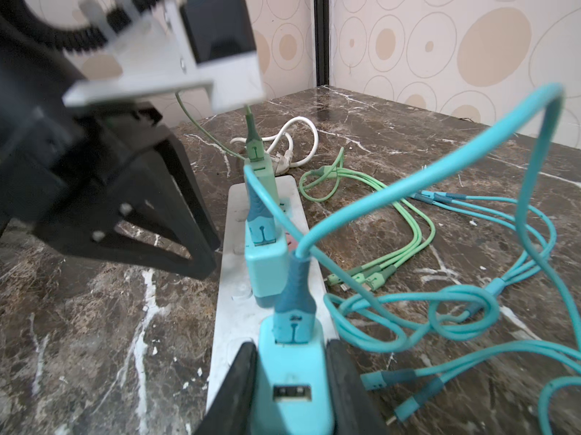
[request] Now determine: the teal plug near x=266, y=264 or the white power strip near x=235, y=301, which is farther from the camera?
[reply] The white power strip
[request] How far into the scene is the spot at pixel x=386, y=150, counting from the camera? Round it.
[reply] 38cm
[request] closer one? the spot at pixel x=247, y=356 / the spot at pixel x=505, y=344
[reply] The spot at pixel x=247, y=356
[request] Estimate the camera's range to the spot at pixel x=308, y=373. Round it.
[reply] 7cm
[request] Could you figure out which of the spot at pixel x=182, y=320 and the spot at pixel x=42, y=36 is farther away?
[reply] The spot at pixel x=182, y=320
